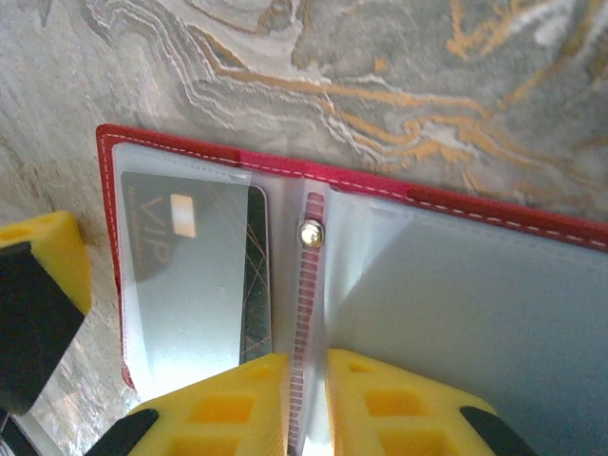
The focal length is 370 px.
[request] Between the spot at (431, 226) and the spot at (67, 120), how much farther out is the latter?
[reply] 6.6 centimetres.
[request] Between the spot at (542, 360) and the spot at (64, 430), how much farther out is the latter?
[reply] 16.0 centimetres.
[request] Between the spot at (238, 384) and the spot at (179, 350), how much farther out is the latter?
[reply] 5.3 centimetres.
